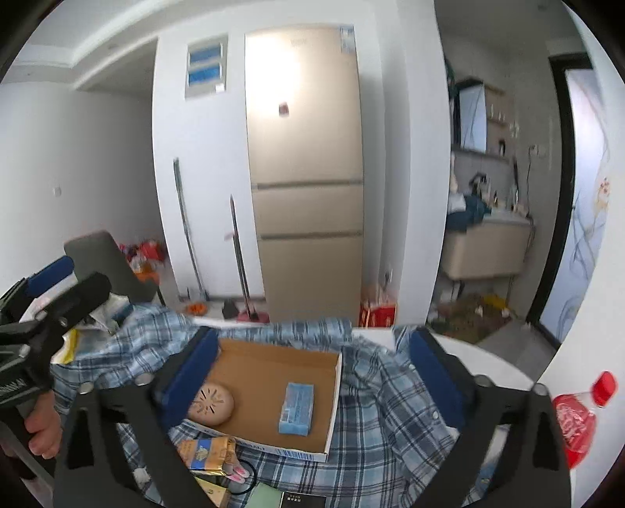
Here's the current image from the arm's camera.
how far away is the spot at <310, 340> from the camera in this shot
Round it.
around 45 cm
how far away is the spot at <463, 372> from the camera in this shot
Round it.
around 7 cm
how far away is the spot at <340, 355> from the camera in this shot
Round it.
around 37 cm
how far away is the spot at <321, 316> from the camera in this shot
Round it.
around 135 cm
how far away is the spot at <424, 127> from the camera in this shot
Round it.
around 99 cm
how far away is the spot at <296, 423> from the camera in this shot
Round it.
around 27 cm
